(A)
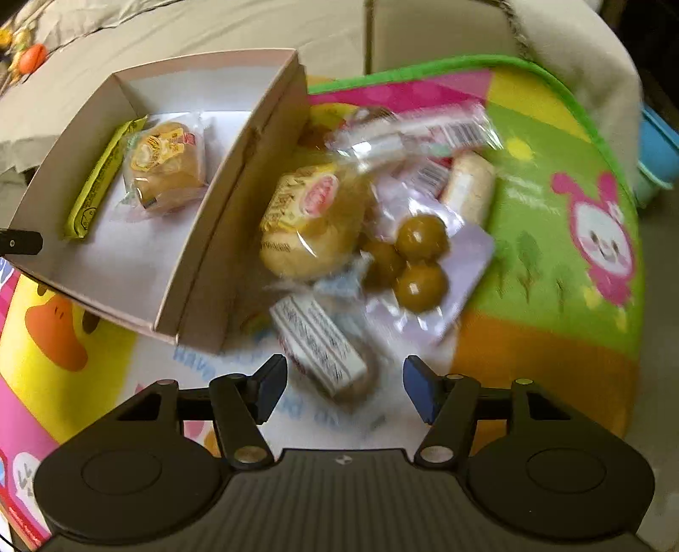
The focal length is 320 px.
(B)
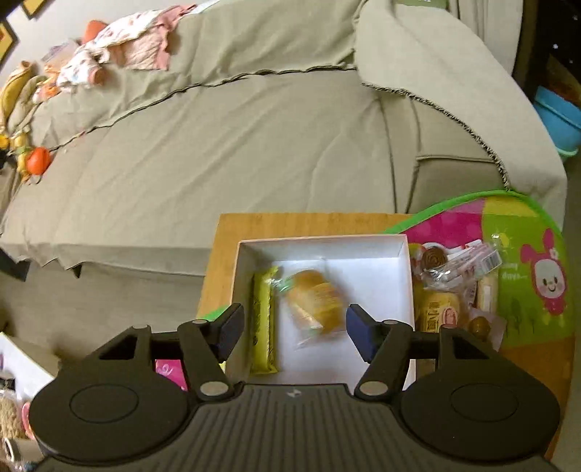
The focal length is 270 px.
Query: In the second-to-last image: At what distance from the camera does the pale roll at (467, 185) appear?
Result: Around 6.6 inches.
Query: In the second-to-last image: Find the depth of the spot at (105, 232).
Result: Around 7.1 inches.
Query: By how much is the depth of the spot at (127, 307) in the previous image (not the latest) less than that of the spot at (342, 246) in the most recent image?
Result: 5.5 inches.
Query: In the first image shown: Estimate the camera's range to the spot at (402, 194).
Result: Around 6.7 inches.
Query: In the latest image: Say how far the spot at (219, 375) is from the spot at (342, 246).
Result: Around 10.1 inches.
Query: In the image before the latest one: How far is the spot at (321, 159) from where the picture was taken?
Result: Around 7.4 inches.
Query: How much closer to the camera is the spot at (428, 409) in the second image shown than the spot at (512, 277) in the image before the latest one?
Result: 4.6 inches.
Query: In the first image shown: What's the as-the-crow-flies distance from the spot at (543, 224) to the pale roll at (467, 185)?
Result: Around 2.3 inches.
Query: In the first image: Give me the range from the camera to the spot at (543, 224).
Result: Around 6.7 inches.
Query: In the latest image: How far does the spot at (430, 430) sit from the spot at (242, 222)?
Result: Around 13.9 inches.
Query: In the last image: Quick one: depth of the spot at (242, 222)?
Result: Around 14.6 inches.
